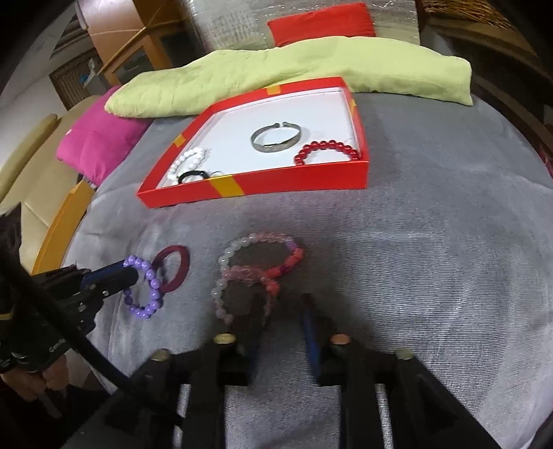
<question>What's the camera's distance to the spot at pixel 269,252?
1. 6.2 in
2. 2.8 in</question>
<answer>1</answer>
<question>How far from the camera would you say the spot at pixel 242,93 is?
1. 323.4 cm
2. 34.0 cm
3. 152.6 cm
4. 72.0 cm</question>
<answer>2</answer>
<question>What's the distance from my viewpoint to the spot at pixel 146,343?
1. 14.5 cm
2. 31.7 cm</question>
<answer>1</answer>
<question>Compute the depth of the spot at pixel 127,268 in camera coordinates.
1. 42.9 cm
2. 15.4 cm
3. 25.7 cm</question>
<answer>2</answer>
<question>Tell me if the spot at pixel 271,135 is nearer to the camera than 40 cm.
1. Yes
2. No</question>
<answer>1</answer>
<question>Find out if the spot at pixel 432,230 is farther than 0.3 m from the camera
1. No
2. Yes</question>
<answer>1</answer>
